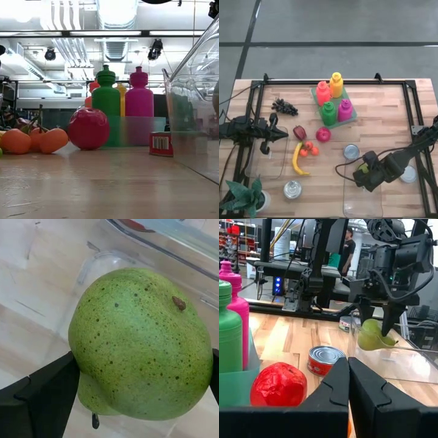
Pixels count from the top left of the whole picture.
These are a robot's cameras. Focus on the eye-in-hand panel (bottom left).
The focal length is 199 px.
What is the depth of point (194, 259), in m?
0.16
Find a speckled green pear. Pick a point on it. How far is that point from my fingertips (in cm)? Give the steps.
Where the fingertips would meet: pixel (147, 361), depth ≈ 10.9 cm
Speckled green pear: pixel (138, 359), depth ≈ 7.7 cm
Ahead = object depth − fingertip depth = 7.7 − 10.9 = -3.2 cm
Right of the fingertips ≈ -0.6 cm
Down from the fingertips ≈ -0.6 cm
Total distance = √(ahead² + right² + down²) = √((-3.2)² + (-0.6)² + (-0.6)²) = 3.3 cm
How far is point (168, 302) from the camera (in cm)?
8.7
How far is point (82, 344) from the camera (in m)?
0.09
